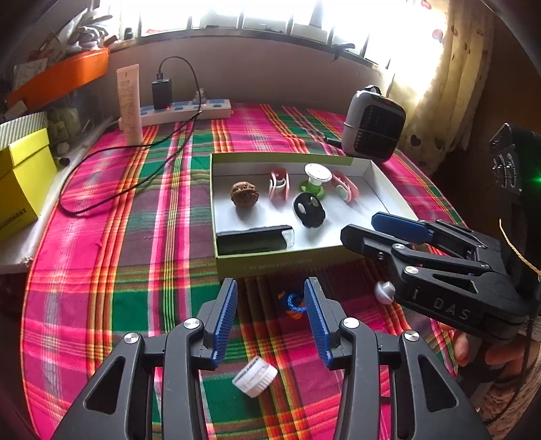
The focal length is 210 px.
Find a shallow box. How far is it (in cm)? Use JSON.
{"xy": [271, 264], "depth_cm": 16.5}
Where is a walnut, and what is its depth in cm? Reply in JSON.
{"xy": [244, 194], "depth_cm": 21.1}
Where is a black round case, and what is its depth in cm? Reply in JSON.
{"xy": [308, 210], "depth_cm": 21.2}
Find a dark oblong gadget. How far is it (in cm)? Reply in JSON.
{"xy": [254, 239], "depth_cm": 17.1}
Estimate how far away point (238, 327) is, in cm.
14.9
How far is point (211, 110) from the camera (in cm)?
36.9
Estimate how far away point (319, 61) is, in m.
0.467
